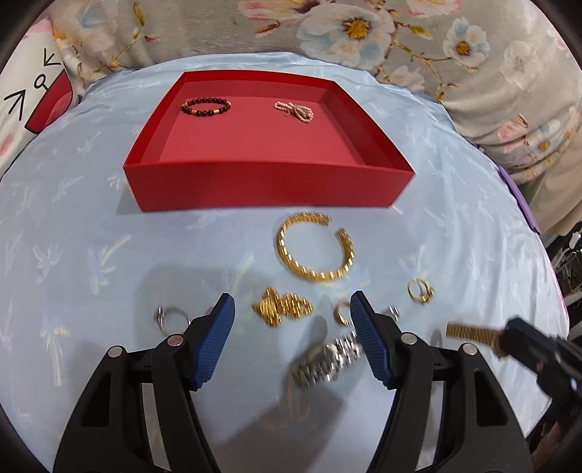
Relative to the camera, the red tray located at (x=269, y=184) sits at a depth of 6.4 in.
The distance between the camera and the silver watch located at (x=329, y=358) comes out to 4.8 in.
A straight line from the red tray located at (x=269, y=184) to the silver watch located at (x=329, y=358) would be 5.0 in long.
